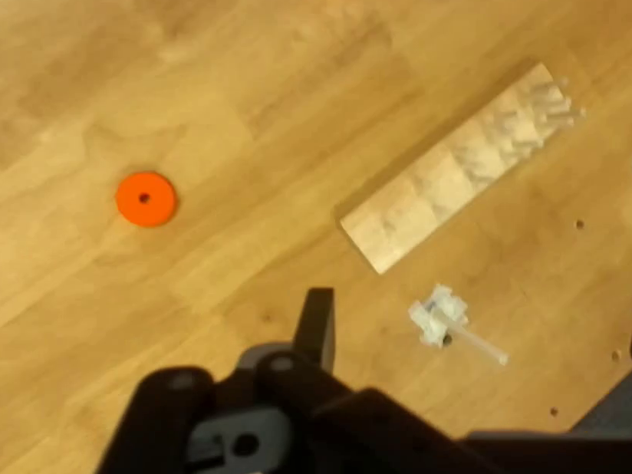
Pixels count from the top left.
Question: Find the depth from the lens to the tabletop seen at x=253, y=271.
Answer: 0.423 meters

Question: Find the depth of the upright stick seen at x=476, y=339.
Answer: 0.463 meters

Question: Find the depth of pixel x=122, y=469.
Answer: 0.089 meters

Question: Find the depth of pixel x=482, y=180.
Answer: 0.440 meters

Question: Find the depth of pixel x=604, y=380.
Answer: 0.494 meters

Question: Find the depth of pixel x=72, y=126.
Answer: 0.393 meters

